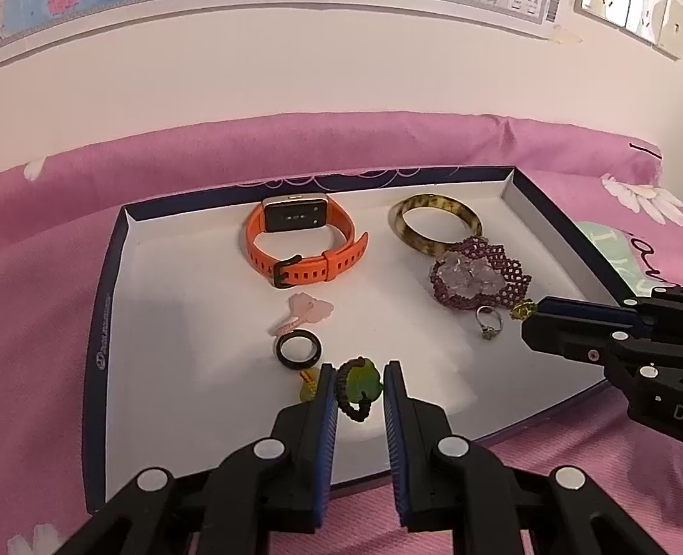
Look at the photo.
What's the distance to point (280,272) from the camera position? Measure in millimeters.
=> Roughly 205 mm.
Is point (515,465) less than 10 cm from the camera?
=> No
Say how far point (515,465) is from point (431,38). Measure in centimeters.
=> I'd say 31.8 cm.
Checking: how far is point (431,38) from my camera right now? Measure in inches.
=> 10.8 in.
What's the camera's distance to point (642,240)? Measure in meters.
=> I'd estimate 0.265 m.
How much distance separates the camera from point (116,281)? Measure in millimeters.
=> That's 187 mm.
